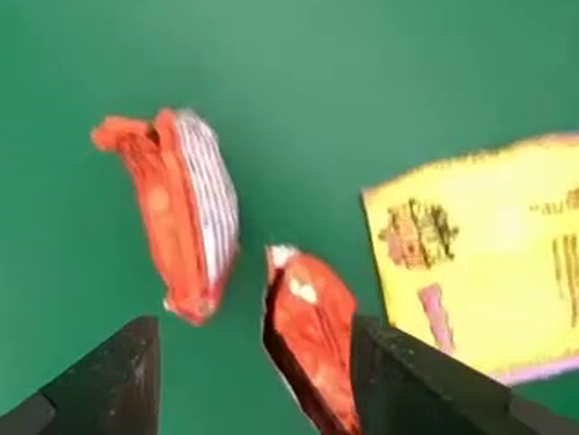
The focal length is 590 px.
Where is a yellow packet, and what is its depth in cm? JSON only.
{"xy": [499, 245], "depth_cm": 18.8}
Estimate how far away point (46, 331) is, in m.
0.208
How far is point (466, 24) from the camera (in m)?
0.188
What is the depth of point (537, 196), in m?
0.185
